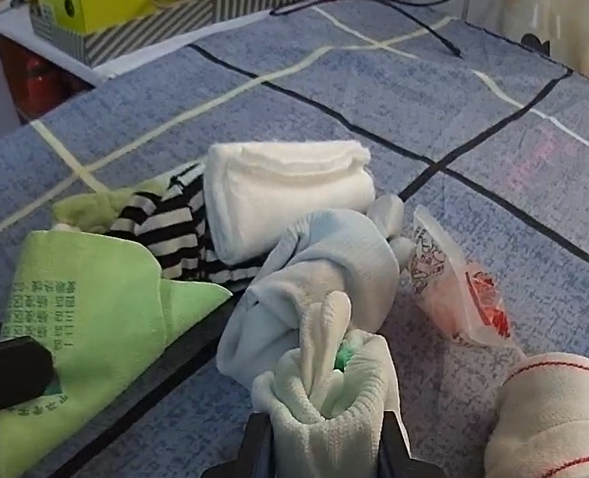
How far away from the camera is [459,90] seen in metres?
0.360

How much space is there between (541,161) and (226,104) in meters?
0.231

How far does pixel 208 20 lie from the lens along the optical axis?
0.471 m

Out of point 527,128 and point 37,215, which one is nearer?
point 37,215

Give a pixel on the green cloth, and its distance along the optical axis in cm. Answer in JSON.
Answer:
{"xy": [70, 338], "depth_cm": 12.6}

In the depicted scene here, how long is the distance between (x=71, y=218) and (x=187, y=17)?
0.339m

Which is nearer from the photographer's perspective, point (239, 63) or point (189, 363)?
point (189, 363)

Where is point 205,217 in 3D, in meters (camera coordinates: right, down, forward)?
(-0.036, -0.009, 0.185)

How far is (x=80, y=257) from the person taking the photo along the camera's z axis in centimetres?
13.6

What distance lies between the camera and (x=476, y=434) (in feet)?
0.535

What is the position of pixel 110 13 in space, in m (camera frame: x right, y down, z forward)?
(-0.201, -0.253, 0.437)

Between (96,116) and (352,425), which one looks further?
(96,116)

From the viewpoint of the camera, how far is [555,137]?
325mm

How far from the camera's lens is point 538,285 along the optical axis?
0.217 metres

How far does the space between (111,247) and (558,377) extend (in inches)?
6.22

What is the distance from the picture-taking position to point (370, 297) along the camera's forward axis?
0.559 ft

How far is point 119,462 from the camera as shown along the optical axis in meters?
0.154

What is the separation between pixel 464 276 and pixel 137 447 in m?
0.139

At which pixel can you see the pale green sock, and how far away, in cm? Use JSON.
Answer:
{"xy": [331, 436], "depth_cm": 10.4}
